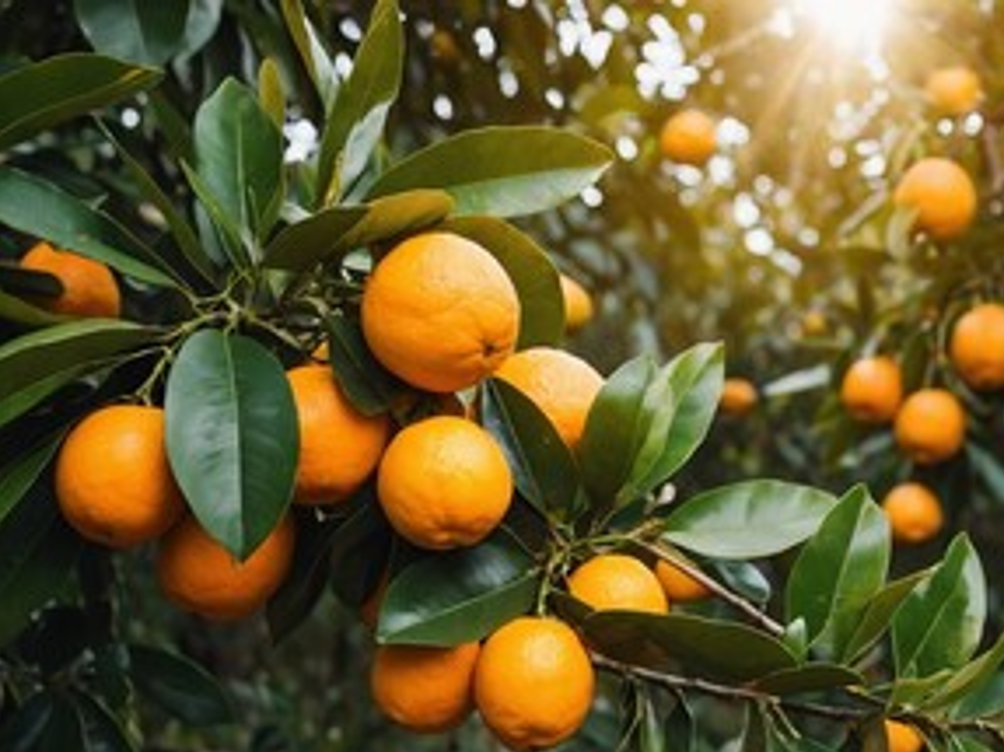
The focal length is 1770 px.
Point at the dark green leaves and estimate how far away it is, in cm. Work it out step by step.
Position in the image: (232, 435)
Opposite edges: (215, 330), (246, 554)
Size in pixels = √((246 − 215)² + (554 − 330)²) = 226 px
Physical size ≈ 9.5 cm
Distance = focal length × physical size ÷ size in pixels = 1770 × 9.5 ÷ 226 = 74.4 cm
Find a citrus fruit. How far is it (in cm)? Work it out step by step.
Position in the image: (439, 313)
Opposite edges: (372, 274), (508, 351)
Size in pixels = √((508 − 372)² + (351 − 274)²) = 156 px
Physical size ≈ 6.8 cm
Distance = focal length × physical size ÷ size in pixels = 1770 × 6.8 ÷ 156 = 77.2 cm
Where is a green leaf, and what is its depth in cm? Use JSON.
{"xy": [40, 211], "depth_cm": 80.0}
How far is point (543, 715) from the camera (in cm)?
80.1
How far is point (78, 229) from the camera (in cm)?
80.6
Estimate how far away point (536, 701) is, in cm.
79.9
